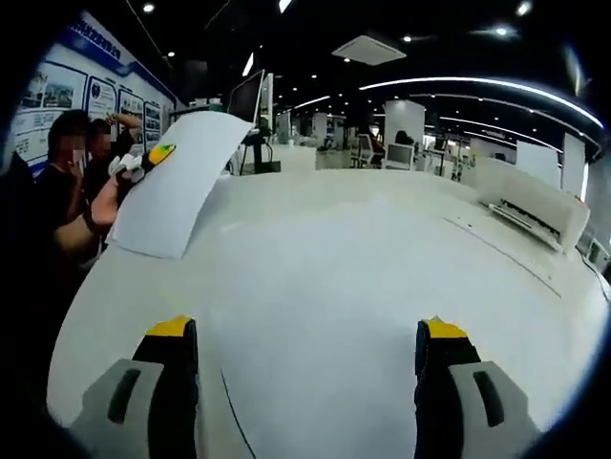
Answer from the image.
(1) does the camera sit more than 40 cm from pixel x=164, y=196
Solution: Nope
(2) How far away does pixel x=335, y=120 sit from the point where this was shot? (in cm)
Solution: Approx. 486.5 cm
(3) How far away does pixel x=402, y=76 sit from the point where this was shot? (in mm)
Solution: Approx. 3116 mm
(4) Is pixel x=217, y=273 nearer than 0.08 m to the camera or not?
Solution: Nope
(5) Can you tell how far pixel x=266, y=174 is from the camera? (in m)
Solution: Approx. 0.585 m
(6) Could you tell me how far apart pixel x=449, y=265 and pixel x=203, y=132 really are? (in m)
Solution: Approx. 0.407 m
